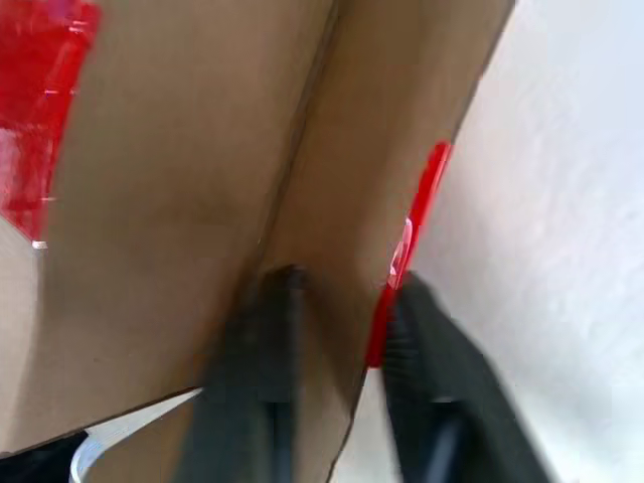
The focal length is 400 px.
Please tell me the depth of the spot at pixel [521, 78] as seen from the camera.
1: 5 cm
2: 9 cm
2
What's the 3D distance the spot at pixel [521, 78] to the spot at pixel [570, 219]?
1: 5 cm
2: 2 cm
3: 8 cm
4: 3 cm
4
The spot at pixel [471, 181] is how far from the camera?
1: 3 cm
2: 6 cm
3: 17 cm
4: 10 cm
4
